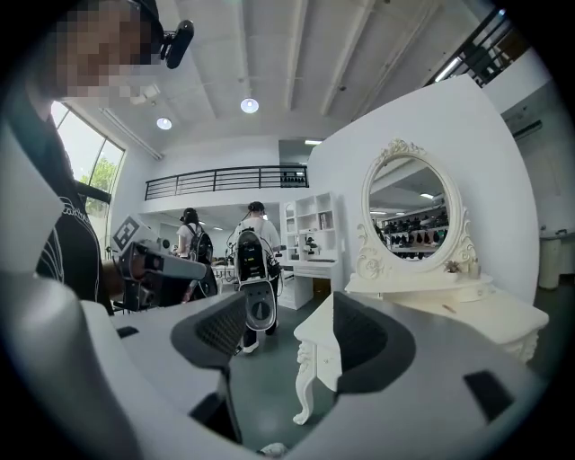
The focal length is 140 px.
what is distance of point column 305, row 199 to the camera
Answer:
Around 96.2 in.
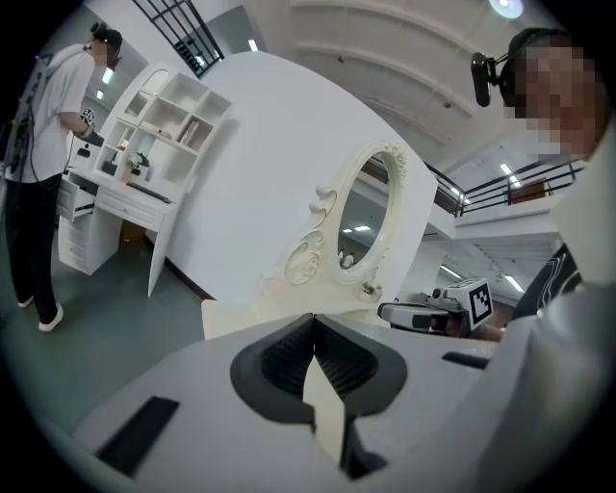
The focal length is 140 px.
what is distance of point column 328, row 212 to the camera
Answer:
Around 16.8 in.
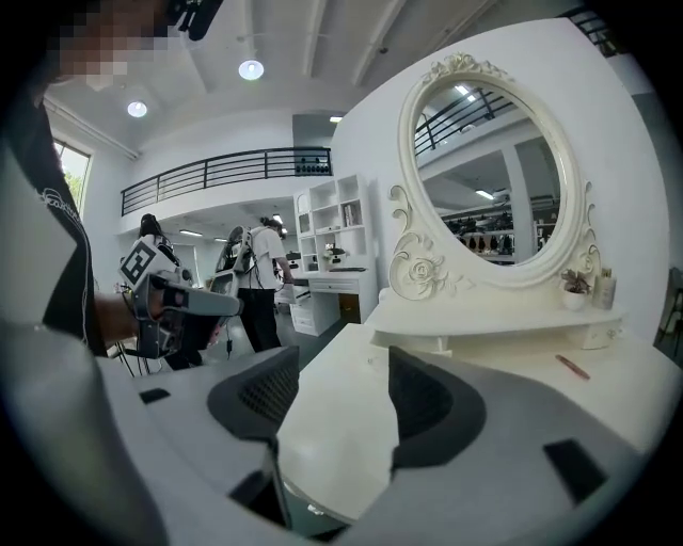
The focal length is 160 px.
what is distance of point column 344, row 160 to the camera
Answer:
Around 108.0 in.
